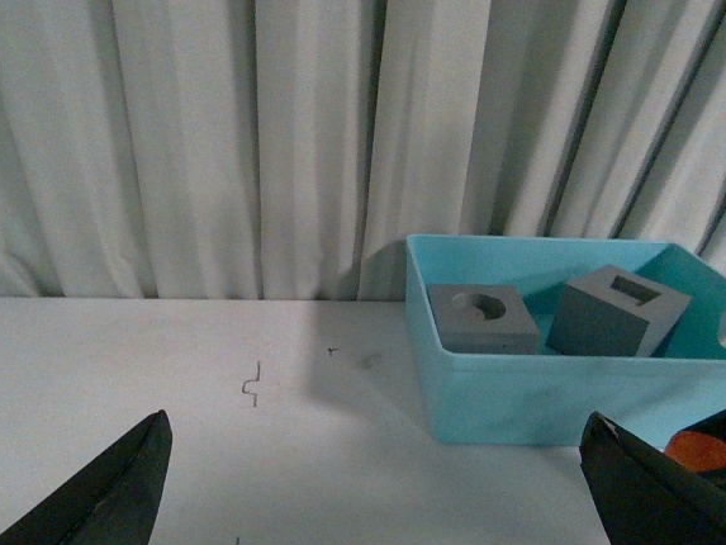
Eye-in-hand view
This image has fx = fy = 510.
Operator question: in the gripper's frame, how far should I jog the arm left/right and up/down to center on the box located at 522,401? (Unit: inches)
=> Right: 6.1 in and down: 7.8 in.
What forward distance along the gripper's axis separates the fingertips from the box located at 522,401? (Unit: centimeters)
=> 24.1 cm.
